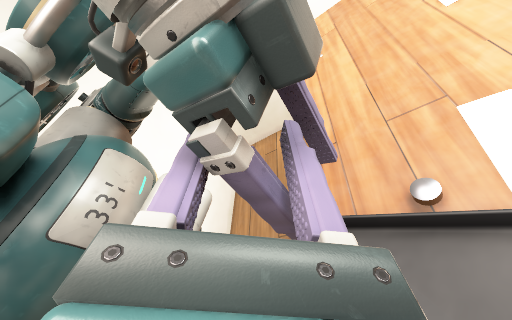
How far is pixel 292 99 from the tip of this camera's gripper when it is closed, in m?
0.04

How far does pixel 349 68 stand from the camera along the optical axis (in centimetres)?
67.2

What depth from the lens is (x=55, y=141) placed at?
30.6cm

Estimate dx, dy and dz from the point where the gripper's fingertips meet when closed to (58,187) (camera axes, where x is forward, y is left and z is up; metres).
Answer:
(0.073, 0.204, -0.054)

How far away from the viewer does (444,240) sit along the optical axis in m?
0.31

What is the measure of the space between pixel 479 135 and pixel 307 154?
1.330 feet

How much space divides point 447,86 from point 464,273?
35.0 cm

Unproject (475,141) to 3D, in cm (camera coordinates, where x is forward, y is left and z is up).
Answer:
(36.3, -35.0, 2.9)

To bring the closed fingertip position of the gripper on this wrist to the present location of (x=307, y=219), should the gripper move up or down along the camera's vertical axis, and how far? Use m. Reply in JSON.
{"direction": "down", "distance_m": 0.048}

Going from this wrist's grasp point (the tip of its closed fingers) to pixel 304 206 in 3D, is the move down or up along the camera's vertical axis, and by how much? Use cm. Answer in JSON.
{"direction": "down", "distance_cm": 4.4}

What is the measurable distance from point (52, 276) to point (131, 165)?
13.6 cm

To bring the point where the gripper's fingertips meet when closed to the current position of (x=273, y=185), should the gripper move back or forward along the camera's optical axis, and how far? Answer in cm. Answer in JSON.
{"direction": "back", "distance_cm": 5.1}

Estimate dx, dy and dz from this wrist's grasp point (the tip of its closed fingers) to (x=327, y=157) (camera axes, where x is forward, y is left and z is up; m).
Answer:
(0.040, -0.068, -0.023)

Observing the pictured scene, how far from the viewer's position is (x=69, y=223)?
22.8 centimetres

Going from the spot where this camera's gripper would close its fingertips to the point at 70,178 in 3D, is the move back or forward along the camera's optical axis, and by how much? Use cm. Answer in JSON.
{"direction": "forward", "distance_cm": 8.2}

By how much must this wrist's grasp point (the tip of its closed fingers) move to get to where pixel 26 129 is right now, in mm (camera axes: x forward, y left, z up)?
(44, 209, 3)

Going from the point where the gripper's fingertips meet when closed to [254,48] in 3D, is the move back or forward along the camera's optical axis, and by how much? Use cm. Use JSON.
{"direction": "back", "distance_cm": 7.1}

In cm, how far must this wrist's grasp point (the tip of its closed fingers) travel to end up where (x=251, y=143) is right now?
200.3

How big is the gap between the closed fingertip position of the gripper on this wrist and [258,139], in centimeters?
196.3

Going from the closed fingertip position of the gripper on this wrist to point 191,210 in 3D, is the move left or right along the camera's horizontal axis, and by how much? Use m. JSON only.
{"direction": "left", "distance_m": 0.022}
